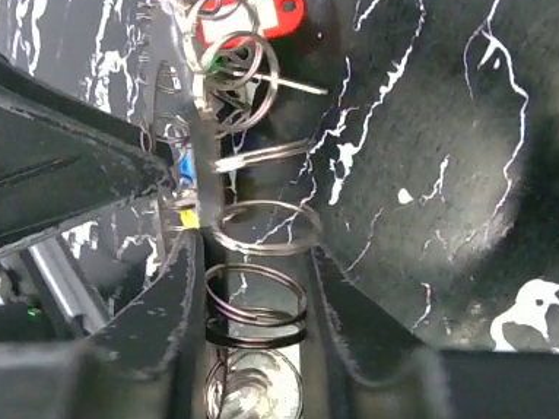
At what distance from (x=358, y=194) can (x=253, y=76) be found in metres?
0.07

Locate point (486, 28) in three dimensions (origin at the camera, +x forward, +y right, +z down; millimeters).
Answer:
(179, 66, -58)

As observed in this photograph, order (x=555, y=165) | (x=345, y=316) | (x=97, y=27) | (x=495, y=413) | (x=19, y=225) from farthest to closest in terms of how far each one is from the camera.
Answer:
(x=97, y=27)
(x=19, y=225)
(x=555, y=165)
(x=345, y=316)
(x=495, y=413)

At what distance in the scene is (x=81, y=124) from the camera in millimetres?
201

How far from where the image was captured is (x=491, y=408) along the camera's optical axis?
33mm

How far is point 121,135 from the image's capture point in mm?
211

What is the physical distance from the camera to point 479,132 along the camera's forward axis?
0.18 meters

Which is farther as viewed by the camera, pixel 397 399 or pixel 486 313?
pixel 486 313

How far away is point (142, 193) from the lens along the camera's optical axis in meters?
0.21

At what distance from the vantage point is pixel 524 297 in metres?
0.18

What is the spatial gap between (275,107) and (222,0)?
5.2cm

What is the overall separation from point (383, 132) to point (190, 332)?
146 millimetres

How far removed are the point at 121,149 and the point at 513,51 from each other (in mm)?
135

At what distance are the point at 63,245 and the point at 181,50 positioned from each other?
272mm

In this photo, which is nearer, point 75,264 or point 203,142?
point 203,142

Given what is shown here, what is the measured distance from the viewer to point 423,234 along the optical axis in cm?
20.3

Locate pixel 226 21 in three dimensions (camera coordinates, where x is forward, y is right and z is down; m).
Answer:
(0.223, -0.021, -0.075)

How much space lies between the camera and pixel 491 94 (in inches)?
7.11

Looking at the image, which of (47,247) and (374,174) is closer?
(374,174)

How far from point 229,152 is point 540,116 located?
149mm

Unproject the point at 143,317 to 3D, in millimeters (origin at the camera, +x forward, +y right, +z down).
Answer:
(91, -21, 17)

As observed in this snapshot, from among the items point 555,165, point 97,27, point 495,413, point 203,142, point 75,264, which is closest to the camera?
point 495,413

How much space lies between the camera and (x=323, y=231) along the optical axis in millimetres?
239
